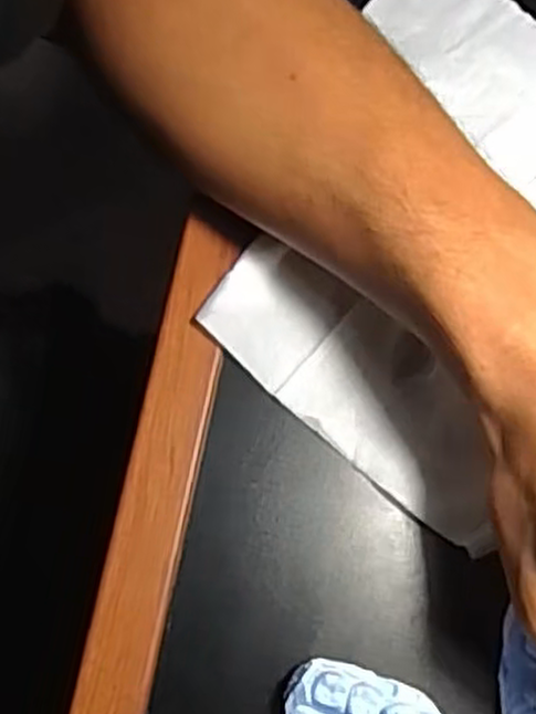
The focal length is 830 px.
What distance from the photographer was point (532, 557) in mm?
216

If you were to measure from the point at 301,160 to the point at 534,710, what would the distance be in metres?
0.184

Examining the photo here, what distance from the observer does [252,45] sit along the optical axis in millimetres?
255

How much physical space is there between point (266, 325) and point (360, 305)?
1.41 inches

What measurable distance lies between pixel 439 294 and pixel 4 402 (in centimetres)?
38.6

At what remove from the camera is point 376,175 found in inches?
9.46

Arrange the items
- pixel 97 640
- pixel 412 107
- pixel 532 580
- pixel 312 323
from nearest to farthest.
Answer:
pixel 532 580
pixel 412 107
pixel 97 640
pixel 312 323

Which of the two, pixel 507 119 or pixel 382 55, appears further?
pixel 507 119

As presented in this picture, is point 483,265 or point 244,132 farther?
point 244,132

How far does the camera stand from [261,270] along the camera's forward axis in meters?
0.306

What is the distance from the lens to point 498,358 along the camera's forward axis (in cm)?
22.5

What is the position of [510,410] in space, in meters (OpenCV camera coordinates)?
(0.066, 0.015, 0.226)

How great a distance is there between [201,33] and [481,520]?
18.4 centimetres

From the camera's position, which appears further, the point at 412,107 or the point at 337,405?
the point at 337,405

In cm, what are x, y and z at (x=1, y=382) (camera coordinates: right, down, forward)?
(-17.5, 1.7, 54.8)

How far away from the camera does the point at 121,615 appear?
0.279 m

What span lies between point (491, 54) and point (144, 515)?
0.724ft

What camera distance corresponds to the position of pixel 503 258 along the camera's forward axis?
23.1cm

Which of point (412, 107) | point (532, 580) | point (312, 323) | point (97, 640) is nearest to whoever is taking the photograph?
point (532, 580)

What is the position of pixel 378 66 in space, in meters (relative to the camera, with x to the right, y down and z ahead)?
(0.034, -0.090, 0.256)

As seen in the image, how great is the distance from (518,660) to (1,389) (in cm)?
38.7

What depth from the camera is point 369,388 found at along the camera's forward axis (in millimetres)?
299

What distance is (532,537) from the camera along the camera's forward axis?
0.218 meters
